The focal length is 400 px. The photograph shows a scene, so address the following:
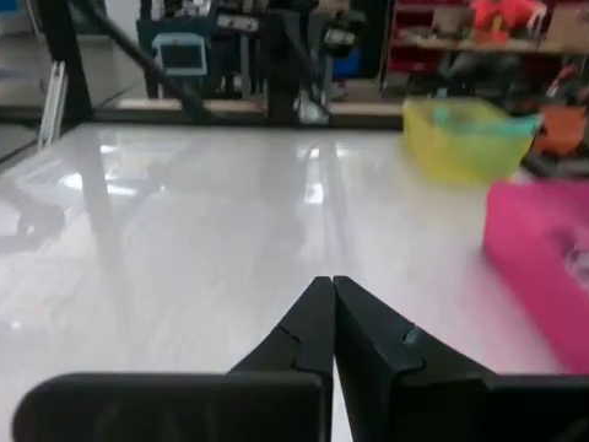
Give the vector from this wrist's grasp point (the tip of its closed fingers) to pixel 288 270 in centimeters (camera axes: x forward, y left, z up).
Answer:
(24.9, 1.5, -2.6)

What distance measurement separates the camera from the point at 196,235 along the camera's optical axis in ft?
1.328

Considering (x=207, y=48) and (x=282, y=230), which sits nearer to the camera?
(x=282, y=230)

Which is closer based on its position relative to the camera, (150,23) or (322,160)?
(322,160)

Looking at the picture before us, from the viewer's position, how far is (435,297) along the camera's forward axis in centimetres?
33.3

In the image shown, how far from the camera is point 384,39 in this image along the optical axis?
4.305m

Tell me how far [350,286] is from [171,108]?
2.415ft

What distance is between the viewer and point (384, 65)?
4.319 metres

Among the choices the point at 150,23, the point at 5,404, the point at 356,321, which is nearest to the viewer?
the point at 356,321

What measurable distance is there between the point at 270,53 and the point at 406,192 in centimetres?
23.5

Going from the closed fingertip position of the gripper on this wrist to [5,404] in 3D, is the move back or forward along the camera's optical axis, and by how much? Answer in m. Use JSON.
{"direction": "forward", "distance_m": 0.126}

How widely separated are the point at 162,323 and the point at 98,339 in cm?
4.5

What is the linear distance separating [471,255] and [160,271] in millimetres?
295

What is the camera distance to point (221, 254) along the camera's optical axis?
37.8cm

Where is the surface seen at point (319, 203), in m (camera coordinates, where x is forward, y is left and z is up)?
(0.474, -0.030, 0.021)

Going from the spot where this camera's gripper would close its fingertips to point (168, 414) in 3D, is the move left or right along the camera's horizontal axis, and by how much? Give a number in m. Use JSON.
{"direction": "left", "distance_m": 0.021}

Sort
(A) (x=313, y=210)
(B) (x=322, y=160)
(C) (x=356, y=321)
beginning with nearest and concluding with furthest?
1. (C) (x=356, y=321)
2. (A) (x=313, y=210)
3. (B) (x=322, y=160)

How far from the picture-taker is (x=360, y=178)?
537mm

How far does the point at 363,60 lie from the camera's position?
441.3cm

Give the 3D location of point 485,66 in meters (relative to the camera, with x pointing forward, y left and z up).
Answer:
(2.896, -1.394, 1.124)

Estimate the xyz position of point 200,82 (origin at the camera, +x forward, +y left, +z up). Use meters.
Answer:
(2.816, 0.666, 0.981)

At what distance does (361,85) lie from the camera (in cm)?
444.2

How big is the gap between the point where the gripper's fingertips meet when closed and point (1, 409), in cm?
24.1

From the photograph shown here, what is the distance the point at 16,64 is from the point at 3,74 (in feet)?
0.911

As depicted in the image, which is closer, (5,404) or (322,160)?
(5,404)

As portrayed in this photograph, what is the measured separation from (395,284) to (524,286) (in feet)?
0.330

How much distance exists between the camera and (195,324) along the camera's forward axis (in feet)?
0.976
